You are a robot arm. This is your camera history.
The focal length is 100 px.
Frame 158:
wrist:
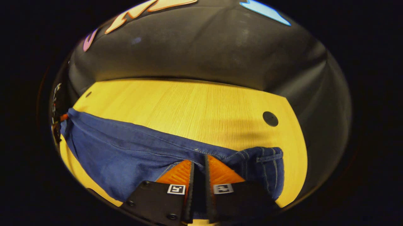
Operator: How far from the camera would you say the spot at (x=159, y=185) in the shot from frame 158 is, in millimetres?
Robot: 63 mm.
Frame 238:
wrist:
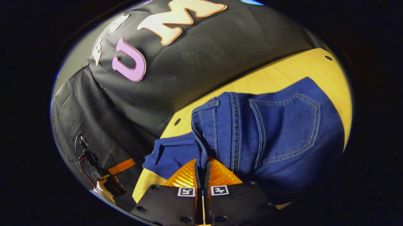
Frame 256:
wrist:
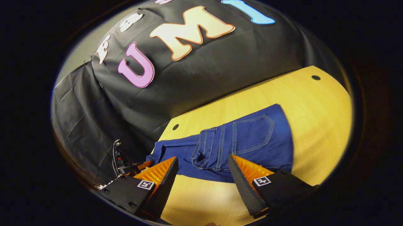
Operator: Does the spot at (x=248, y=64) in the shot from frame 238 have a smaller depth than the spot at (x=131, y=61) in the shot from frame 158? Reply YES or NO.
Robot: NO.
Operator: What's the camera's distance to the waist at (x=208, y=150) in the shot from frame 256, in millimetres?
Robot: 267 mm.
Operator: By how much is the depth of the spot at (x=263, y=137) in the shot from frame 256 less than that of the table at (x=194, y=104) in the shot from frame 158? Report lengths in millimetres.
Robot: 55 mm.
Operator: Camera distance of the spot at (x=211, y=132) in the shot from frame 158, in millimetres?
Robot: 201 mm.
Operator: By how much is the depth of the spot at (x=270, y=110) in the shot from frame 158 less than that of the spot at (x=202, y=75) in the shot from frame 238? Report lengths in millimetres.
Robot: 184 mm.
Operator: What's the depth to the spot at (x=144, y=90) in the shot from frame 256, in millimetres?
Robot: 589 mm.
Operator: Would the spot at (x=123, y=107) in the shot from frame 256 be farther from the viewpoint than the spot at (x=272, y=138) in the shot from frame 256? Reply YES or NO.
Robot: YES.
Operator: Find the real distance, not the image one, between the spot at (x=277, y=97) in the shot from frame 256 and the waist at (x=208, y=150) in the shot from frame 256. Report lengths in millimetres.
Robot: 350 mm.
